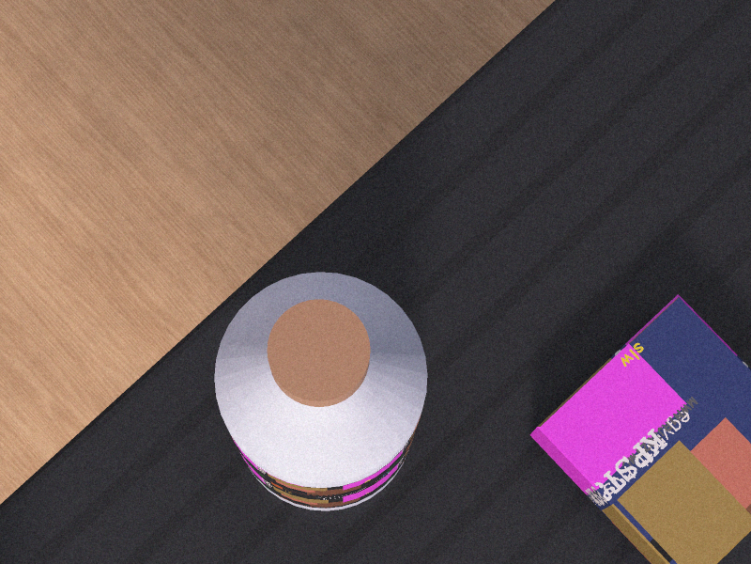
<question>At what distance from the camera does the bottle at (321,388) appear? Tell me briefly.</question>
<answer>Relative to the camera, the bottle at (321,388) sits at a depth of 51.1 cm.</answer>
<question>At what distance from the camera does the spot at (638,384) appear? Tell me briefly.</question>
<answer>Relative to the camera, the spot at (638,384) sits at a depth of 65.7 cm.</answer>
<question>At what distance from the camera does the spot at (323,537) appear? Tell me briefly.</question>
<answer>Relative to the camera, the spot at (323,537) sits at a depth of 67.1 cm.</answer>
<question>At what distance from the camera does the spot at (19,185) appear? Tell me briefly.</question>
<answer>Relative to the camera, the spot at (19,185) sits at a depth of 165.0 cm.</answer>
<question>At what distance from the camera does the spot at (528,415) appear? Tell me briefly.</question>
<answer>Relative to the camera, the spot at (528,415) sits at a depth of 68.2 cm.</answer>
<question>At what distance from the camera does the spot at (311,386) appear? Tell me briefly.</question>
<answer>Relative to the camera, the spot at (311,386) sits at a depth of 51.1 cm.</answer>
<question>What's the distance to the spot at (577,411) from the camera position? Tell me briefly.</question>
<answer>Relative to the camera, the spot at (577,411) sits at a depth of 65.4 cm.</answer>
